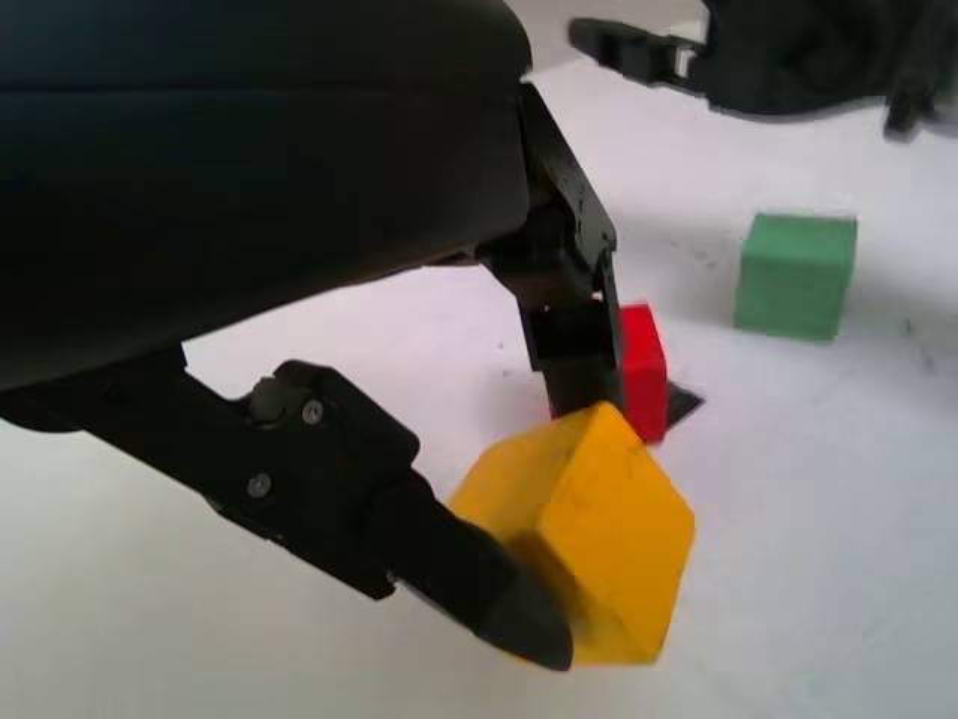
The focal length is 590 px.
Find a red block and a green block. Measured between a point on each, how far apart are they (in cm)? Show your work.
Red block: pixel (644, 367), depth ≈ 22.3 cm
Green block: pixel (797, 258), depth ≈ 26.7 cm
Gap in the image plane ≈ 9.6 cm
Depth gap = 26.7 - 22.3 = 4.4 cm
Distance = √(gap in the image plane² + depth gap²) = √(9.6² + 4.4²) = 10.6 cm
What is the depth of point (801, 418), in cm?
25.0
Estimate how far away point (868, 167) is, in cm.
39.8
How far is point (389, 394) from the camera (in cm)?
29.9
